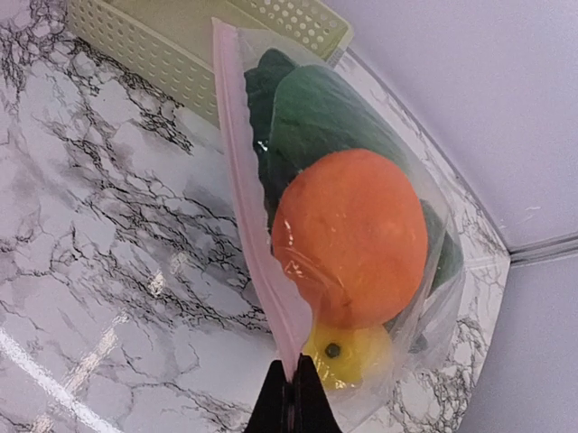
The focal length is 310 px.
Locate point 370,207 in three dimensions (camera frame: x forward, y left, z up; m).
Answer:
(0.123, -0.036, 0.003)

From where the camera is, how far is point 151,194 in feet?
0.89

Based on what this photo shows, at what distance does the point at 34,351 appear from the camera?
0.19 meters

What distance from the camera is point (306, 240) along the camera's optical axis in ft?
0.38

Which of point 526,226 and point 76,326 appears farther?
point 526,226

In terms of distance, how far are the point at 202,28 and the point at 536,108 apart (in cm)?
50.2

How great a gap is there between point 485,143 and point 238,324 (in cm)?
48.7

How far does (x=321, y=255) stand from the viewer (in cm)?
11.6

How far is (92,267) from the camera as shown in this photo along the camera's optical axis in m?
0.23

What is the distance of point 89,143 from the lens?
0.831 feet

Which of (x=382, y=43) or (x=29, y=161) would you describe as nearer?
(x=29, y=161)

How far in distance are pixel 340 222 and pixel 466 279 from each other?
0.44 meters

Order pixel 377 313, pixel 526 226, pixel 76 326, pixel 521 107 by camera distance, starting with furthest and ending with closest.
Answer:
pixel 526 226 > pixel 521 107 > pixel 76 326 > pixel 377 313

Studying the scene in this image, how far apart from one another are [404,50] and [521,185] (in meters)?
0.32

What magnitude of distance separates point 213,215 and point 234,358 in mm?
136

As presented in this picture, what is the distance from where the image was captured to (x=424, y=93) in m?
0.47

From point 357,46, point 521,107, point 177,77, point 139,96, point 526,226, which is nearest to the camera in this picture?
point 177,77

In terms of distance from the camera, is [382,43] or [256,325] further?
[382,43]

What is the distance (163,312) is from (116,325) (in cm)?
4.3

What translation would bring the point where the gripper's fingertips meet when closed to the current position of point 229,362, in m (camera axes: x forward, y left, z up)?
(0.167, 0.050, -0.084)

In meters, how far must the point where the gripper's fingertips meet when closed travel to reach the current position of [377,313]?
0.05

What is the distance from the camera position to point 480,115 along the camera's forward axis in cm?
42.4

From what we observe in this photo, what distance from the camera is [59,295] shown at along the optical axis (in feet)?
0.69

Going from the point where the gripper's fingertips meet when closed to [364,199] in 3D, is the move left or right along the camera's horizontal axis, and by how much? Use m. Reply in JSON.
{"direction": "right", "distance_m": 0.031}

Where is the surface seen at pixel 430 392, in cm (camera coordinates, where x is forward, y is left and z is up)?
(35.3, -20.8, -25.1)

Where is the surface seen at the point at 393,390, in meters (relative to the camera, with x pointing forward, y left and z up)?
(0.328, -0.138, -0.218)

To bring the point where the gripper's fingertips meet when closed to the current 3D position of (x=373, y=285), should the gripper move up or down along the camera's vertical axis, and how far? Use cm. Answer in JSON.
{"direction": "up", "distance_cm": 2.3}
